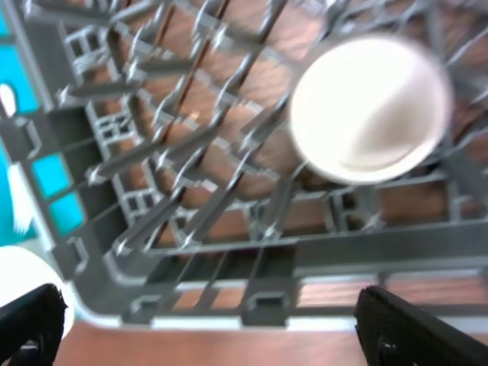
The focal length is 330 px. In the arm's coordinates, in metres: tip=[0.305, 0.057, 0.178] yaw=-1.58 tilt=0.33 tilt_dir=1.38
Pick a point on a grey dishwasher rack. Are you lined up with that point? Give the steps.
Grey dishwasher rack: at (191, 193)
Going straight down, the gripper lands at: (283, 151)
Error right in the image ~ -0.076 m
Error up in the image ~ -0.046 m
Image right, in the arm's axes = (cos(yaw), sin(yaw)) = (cos(-1.58), sin(-1.58)) = (-0.009, -1.000)
Image up, in the arm's axes = (-sin(yaw), cos(yaw)) = (1.000, -0.009)
Move = error right * image right + error up * image up = -0.076 * (-0.009, -1.000) + (-0.046) * (1.000, -0.009) = (-0.045, 0.076) m
Target = tip + move = (0.305, 0.057) + (-0.045, 0.076) = (0.260, 0.133) m
Length of the move = sqrt((-0.045)**2 + 0.076**2) = 0.088 m
Lined up (within 0.02 m)? 0.088 >= 0.02, so no
